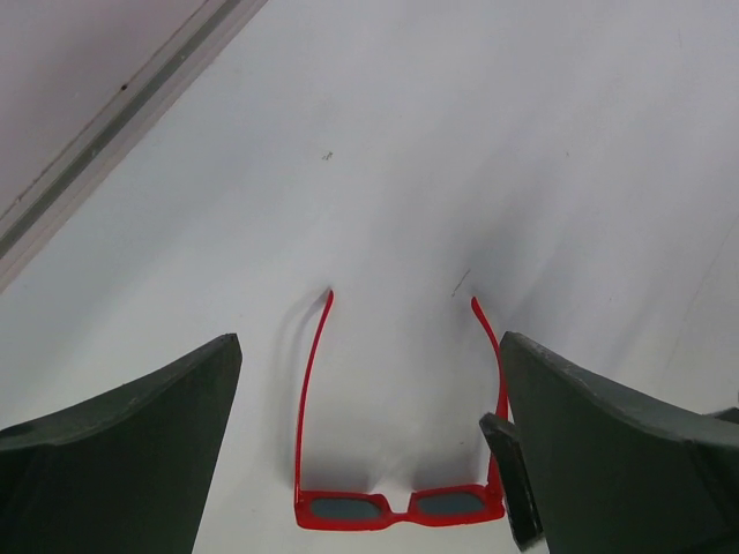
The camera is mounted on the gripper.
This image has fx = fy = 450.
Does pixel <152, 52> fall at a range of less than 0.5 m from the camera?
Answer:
Yes
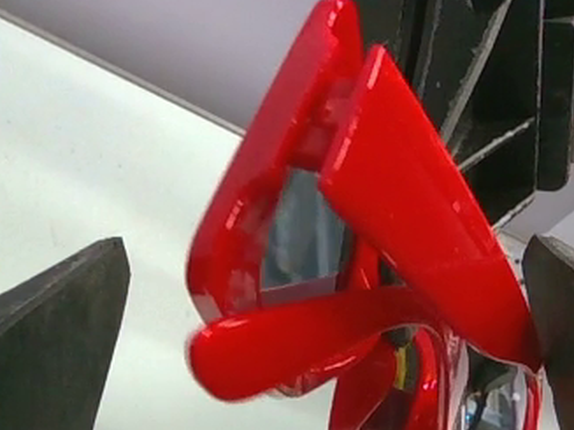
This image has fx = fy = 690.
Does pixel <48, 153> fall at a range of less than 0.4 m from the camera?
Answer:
No
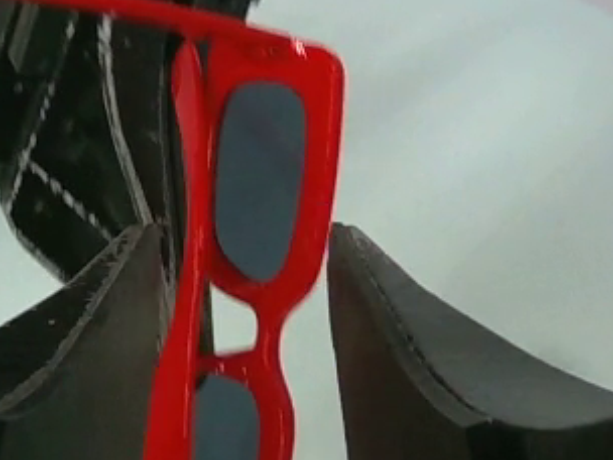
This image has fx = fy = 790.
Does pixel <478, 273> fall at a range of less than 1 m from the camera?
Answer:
Yes
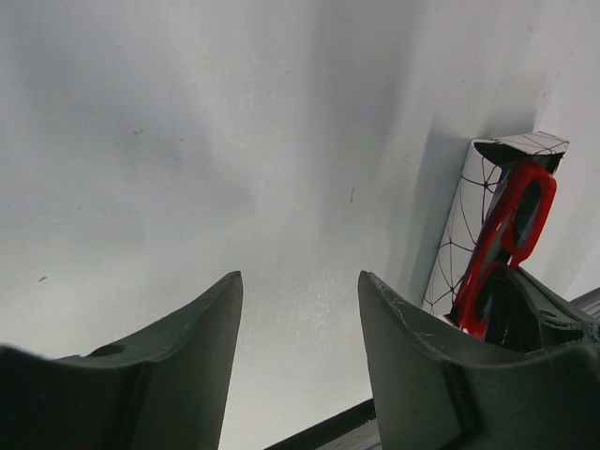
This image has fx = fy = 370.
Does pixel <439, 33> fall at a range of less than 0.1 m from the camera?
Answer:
No
